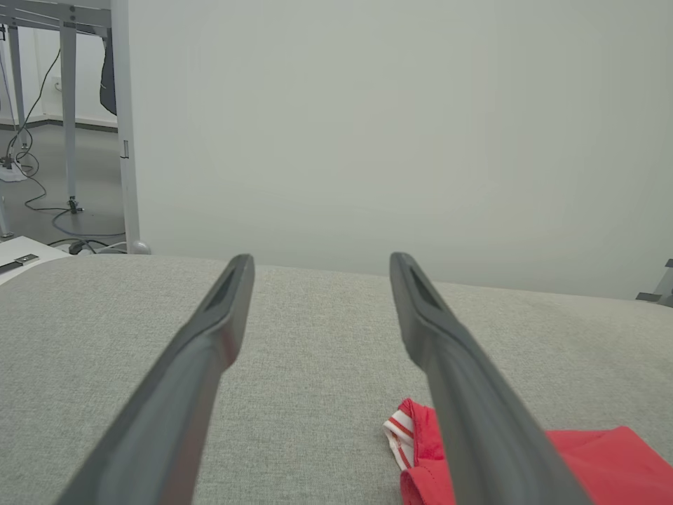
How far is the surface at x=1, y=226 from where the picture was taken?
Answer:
About 970 mm.
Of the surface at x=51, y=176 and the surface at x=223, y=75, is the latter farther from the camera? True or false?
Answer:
False.
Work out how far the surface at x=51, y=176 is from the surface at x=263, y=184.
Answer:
About 1572 mm.
